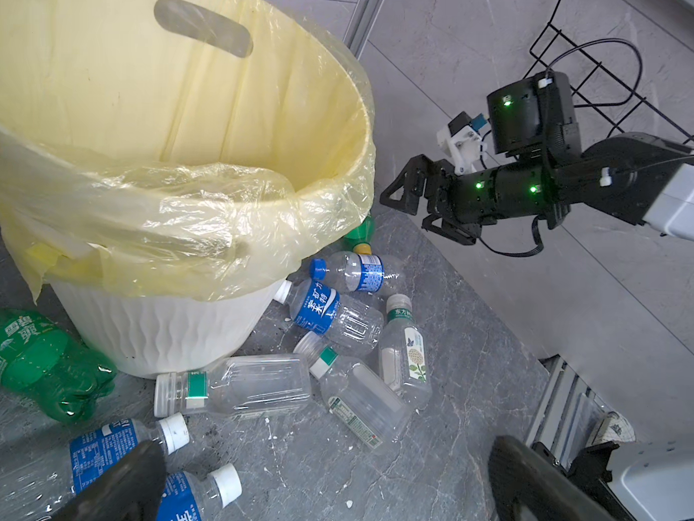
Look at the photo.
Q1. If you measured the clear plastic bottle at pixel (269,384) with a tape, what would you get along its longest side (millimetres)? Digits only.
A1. 162

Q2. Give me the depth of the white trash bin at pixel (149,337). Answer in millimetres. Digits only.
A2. 280

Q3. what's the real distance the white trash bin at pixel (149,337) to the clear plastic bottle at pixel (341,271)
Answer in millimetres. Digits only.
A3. 295

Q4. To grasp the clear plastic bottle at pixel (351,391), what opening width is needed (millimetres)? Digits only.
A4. 71

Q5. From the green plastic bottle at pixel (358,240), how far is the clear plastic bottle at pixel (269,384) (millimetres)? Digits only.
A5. 299

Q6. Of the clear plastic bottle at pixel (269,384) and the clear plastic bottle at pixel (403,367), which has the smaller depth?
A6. clear plastic bottle at pixel (269,384)

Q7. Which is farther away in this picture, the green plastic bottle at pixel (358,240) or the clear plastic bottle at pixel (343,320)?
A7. green plastic bottle

